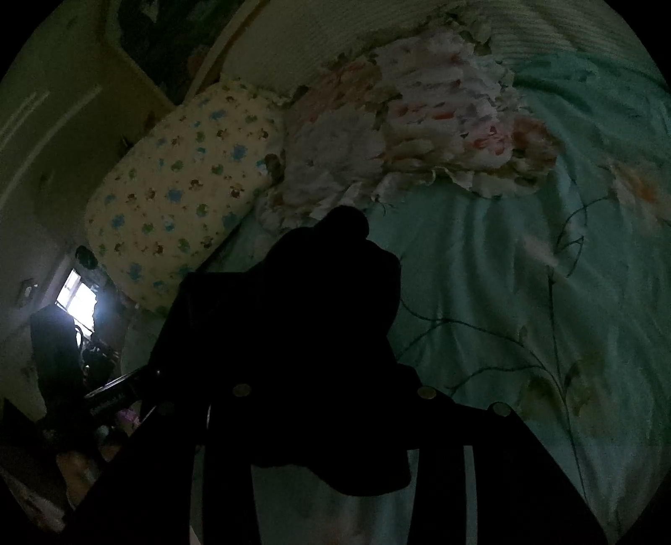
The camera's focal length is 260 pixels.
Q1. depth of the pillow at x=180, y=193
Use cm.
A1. approximately 41.7 cm

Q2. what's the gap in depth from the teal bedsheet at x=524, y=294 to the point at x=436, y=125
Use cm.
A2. approximately 8.9 cm

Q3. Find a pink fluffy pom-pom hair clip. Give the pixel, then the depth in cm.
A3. not in frame

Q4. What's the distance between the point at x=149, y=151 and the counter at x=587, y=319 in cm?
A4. not found

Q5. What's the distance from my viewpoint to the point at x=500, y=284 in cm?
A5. approximately 16.4 cm

